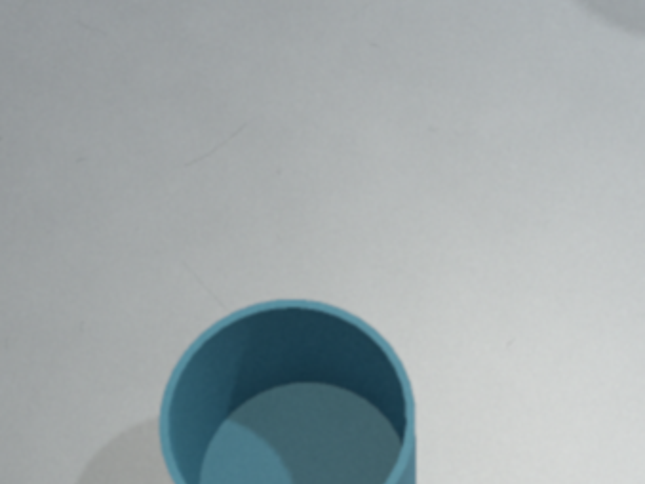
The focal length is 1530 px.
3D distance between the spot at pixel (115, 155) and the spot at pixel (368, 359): 6 inches
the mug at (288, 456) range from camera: 22 inches
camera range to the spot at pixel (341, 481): 22 inches
